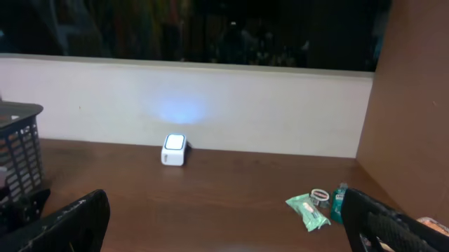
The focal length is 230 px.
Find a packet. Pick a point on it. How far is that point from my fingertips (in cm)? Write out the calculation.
Where the fingertips would meet: pixel (221, 208), depth ≈ 9.5 cm
Packet: pixel (313, 219), depth ≈ 66.2 cm
Forward = object depth − fingertip depth = 66.2 − 9.5 = 56.7 cm
Right of the fingertips ≈ 26.8 cm
Down from the fingertips ≈ 24.2 cm
Distance = √(forward² + right² + down²) = √(56.7² + 26.8² + 24.2²) = 67.2 cm
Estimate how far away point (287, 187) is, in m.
0.821
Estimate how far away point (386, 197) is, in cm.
79.1
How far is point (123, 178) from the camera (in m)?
0.827
